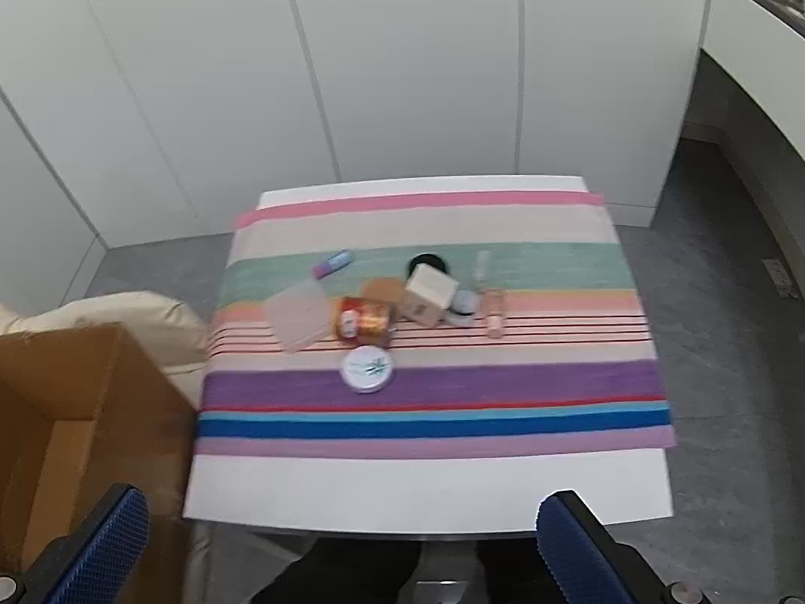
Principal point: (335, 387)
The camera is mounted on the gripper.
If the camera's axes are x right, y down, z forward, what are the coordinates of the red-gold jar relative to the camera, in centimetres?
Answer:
[2.9, -4.2, 52.5]
